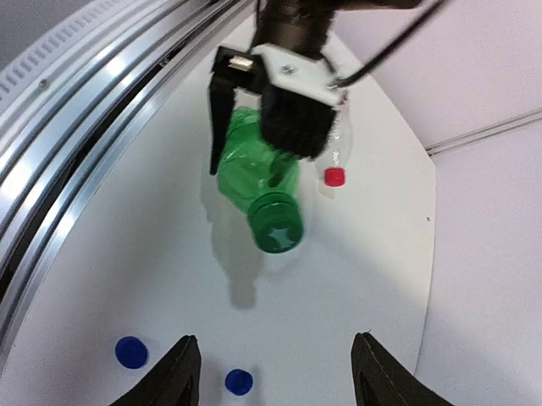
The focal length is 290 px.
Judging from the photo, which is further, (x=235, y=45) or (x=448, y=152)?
(x=448, y=152)

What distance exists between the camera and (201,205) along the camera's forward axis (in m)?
0.306

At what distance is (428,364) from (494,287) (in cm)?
23.2

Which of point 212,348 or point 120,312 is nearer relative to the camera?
point 120,312

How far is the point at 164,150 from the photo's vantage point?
29.2 cm

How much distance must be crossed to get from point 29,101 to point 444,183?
951mm

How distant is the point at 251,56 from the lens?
0.174 metres

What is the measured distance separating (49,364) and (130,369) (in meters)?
0.078

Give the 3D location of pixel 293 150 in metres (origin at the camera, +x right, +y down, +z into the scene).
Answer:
(0.010, -0.024, 0.130)

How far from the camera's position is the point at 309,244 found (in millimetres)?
394

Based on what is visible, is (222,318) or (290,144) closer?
(290,144)

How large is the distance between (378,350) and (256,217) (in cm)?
9.3

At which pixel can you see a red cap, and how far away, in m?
(334, 176), 0.401 m

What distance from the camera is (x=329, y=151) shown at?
1.495 feet

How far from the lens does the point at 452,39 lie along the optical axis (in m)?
0.547

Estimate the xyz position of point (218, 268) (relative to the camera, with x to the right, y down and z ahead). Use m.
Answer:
(-0.058, 0.072, 0.301)

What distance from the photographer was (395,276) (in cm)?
52.7

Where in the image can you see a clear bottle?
[341, 139]

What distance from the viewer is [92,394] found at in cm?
18.7
